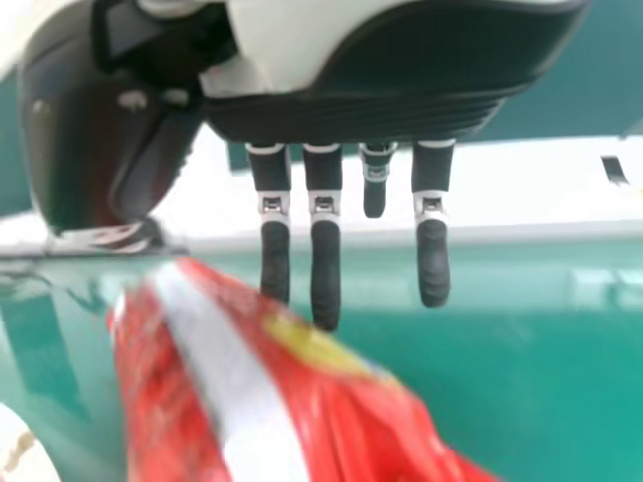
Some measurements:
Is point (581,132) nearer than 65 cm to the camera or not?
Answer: yes
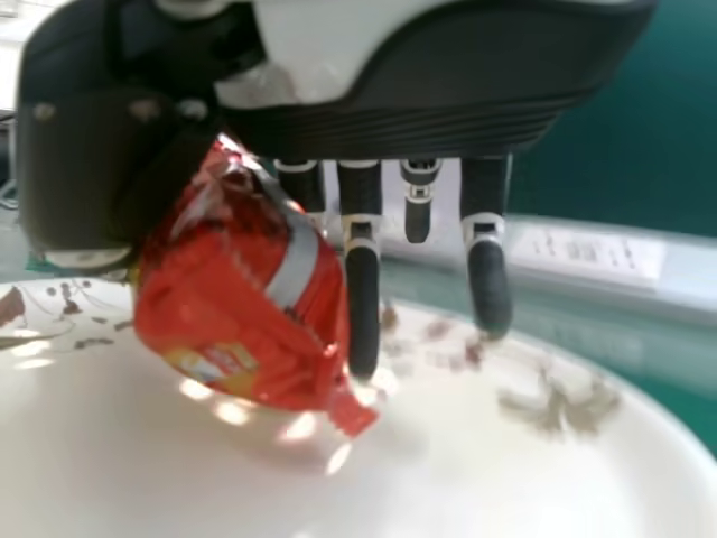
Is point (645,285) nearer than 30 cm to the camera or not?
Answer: no
